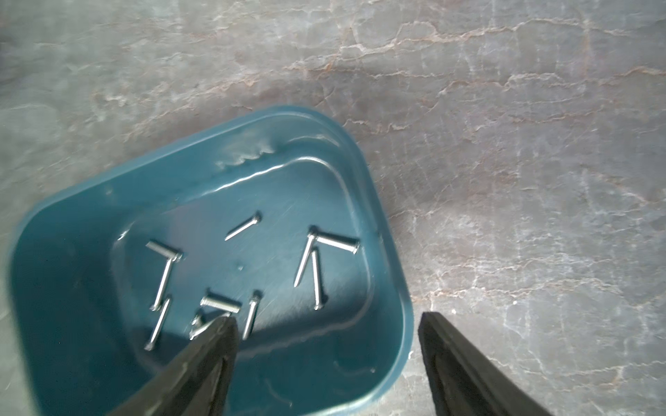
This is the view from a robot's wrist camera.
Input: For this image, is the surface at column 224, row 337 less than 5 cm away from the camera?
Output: No
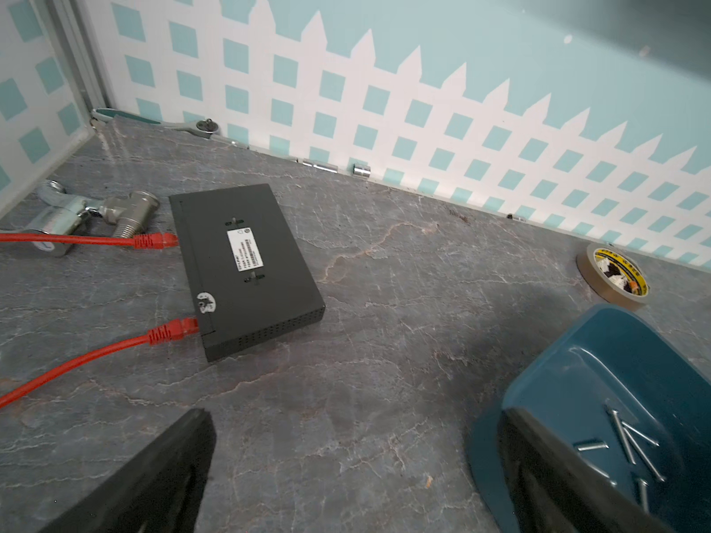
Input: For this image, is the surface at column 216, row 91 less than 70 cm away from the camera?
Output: Yes
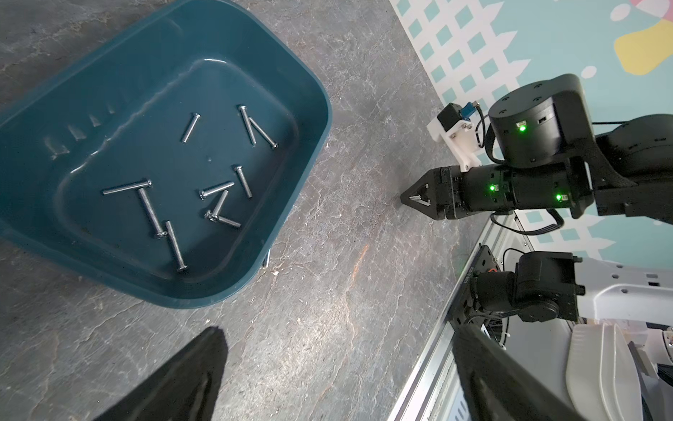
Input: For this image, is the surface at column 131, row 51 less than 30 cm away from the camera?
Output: Yes
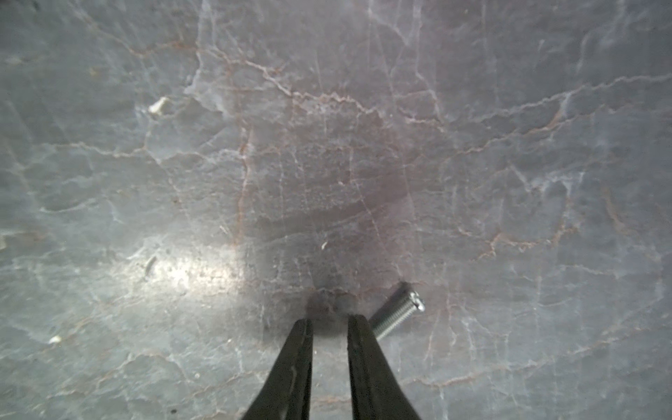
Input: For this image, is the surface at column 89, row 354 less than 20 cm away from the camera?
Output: Yes
